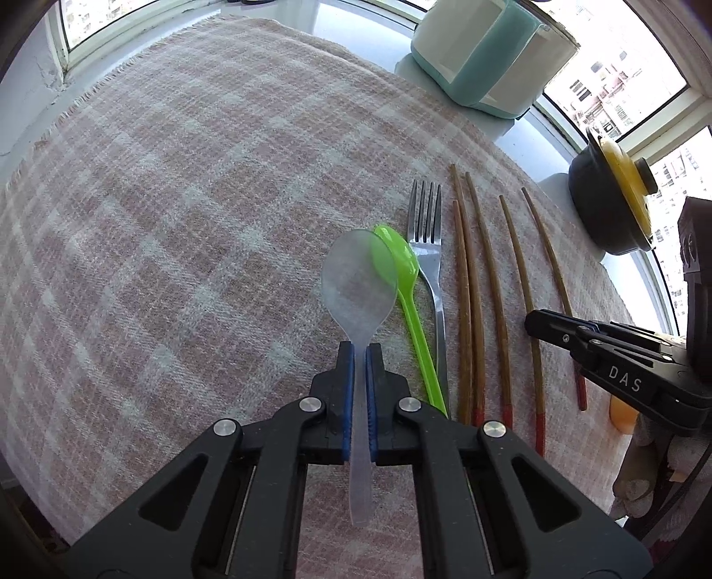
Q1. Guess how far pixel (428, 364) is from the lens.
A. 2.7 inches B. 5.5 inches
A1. B.

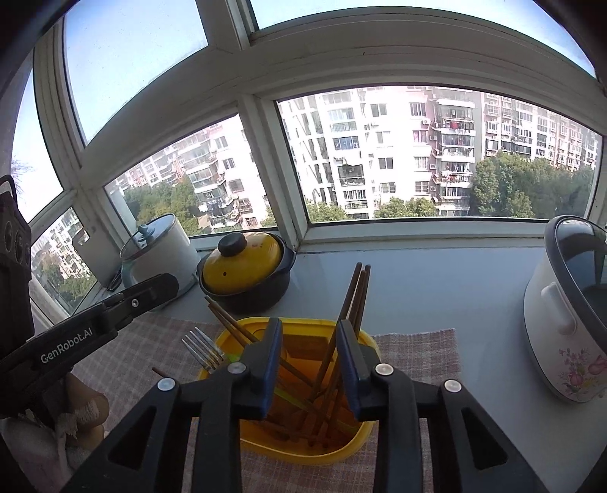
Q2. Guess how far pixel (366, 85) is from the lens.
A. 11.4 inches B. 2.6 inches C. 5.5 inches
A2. A.

